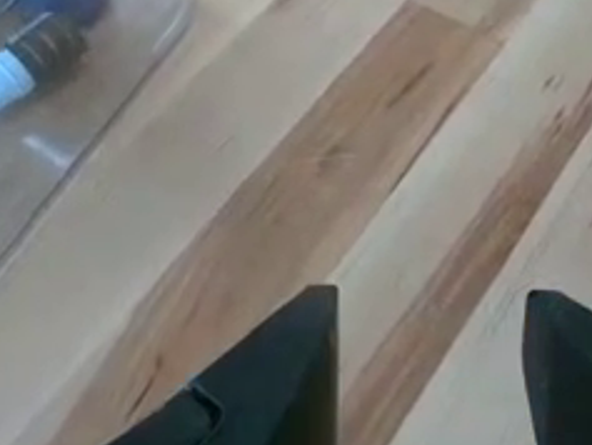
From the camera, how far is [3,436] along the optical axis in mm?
241

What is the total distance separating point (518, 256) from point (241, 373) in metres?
0.201

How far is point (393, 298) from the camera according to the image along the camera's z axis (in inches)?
10.13

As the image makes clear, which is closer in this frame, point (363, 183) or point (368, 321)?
point (368, 321)

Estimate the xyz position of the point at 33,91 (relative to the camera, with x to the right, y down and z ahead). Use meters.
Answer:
(-0.097, -0.049, 0.308)

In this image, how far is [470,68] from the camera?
305 millimetres

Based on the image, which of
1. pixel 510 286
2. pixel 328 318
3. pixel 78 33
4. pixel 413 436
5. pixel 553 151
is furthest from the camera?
pixel 78 33

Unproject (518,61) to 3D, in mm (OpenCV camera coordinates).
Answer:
(87, -63, 306)

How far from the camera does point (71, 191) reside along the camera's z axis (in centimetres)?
28.4

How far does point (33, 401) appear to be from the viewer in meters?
0.247

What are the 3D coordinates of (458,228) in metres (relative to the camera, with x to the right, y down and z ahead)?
(0.055, 0.002, 0.269)

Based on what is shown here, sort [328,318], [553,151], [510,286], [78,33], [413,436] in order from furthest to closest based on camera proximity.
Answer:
1. [78,33]
2. [553,151]
3. [510,286]
4. [413,436]
5. [328,318]

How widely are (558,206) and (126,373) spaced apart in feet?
0.496

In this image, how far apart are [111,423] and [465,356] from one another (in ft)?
0.349

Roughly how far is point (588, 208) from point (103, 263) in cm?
16.3

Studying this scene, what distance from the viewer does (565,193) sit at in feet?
0.900

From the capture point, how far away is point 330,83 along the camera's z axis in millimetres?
304

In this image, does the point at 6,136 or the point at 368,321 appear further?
the point at 6,136

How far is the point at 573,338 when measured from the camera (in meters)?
0.087

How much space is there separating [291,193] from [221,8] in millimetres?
94

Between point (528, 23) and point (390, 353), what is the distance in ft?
0.500

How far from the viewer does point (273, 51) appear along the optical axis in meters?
0.314

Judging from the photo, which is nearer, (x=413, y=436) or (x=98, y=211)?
(x=413, y=436)
